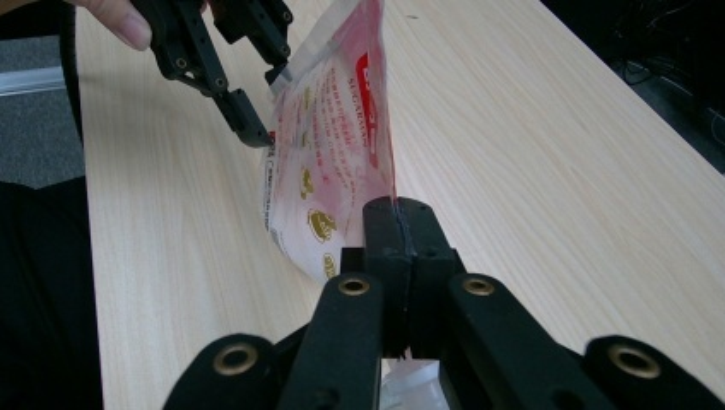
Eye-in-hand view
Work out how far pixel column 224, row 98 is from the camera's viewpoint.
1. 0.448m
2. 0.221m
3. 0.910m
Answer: 2.
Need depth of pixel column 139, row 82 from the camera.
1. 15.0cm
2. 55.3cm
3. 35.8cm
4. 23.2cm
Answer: 3.
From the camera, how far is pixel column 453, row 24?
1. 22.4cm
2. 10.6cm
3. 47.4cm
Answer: 3.
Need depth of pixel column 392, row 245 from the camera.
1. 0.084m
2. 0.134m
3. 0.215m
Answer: 1.
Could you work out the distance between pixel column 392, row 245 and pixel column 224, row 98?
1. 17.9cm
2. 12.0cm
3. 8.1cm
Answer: 1.
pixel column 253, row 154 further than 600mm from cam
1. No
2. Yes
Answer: 1.
